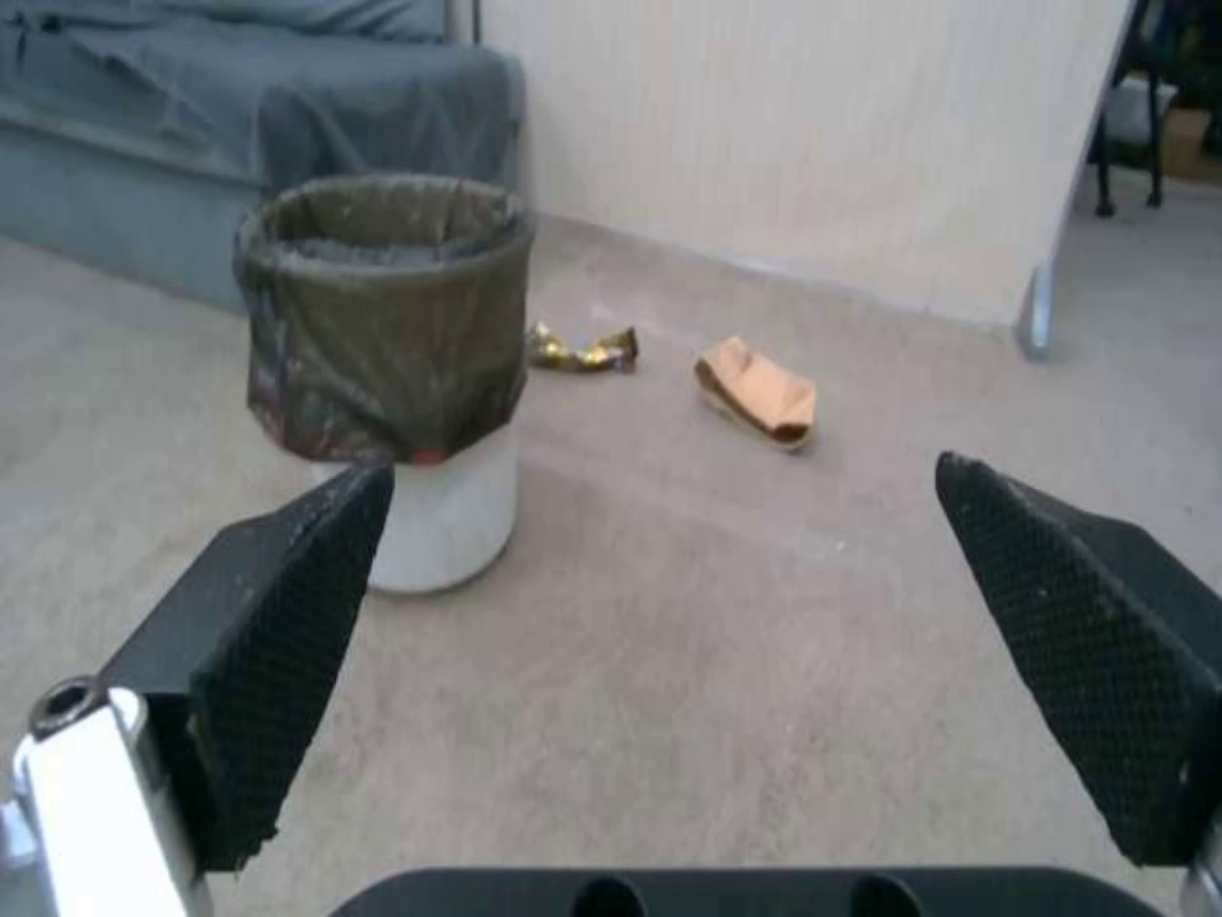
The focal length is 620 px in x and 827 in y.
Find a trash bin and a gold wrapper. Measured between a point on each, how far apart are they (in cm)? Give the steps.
Trash bin: at (383, 282), depth ≈ 41.1 cm
Gold wrapper: at (618, 352), depth ≈ 101.5 cm
Gap in the image plane ≈ 16.7 cm
Depth gap = 101.5 - 41.1 = 60.4 cm
Total distance = sqrt(gap in the image plane^2 + depth gap^2) = sqrt(16.7^2 + 60.4^2) = 62.7 cm
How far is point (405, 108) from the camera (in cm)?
110.2
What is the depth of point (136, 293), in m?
1.031
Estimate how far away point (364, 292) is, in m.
0.411
